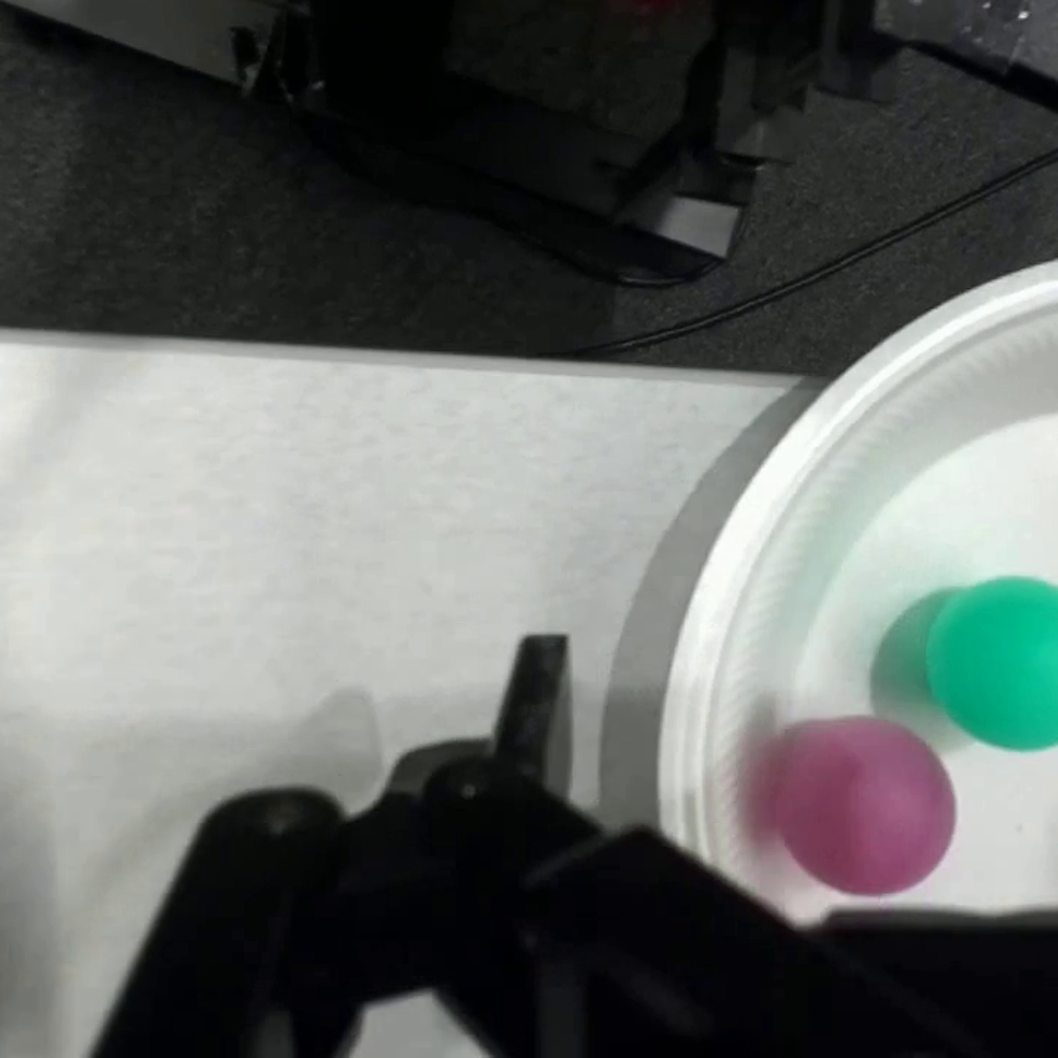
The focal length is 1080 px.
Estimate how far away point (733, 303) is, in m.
1.058
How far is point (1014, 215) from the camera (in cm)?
111.2
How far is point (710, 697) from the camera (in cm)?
23.3
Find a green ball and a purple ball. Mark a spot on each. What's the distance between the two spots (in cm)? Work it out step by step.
Green ball: pixel (1019, 663), depth: about 23.7 cm
Purple ball: pixel (861, 798), depth: about 22.7 cm
Difference across the image: about 4.6 cm
Depth difference = 23.7 - 22.7 = 1.0 cm
Distance = sqrt(difference across the image^2 + depth difference^2) = sqrt(4.6^2 + 1.0^2) = 4.7 cm
